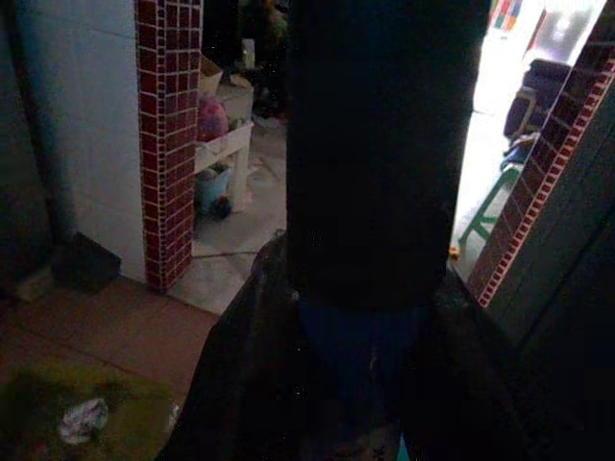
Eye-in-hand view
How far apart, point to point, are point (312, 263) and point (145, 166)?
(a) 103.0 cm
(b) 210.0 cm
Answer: (a)
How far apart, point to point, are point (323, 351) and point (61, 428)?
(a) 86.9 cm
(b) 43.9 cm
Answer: (a)
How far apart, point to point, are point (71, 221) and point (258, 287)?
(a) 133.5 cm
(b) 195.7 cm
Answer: (a)
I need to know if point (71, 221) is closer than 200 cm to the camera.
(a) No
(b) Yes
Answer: (b)
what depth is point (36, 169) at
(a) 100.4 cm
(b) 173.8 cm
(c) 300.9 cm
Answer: (a)
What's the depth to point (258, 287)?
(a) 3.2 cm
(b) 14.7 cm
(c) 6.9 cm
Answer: (c)
